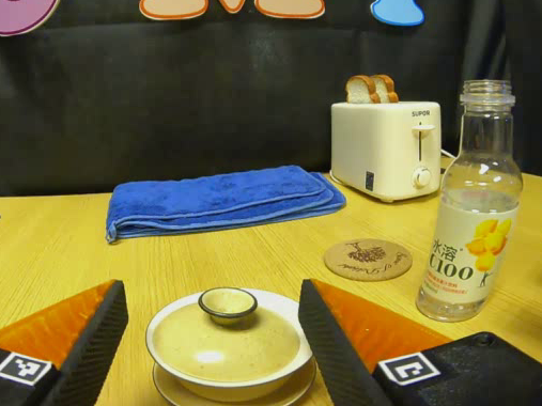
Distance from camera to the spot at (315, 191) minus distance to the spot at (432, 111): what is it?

about 8.7 centimeters

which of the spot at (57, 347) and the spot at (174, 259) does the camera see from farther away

the spot at (174, 259)

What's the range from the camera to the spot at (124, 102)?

about 53.0 centimeters

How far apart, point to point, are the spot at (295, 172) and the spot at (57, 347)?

about 53.8 centimeters

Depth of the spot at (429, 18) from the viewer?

about 63.2 centimeters

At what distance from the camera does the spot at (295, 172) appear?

about 60.0 centimeters

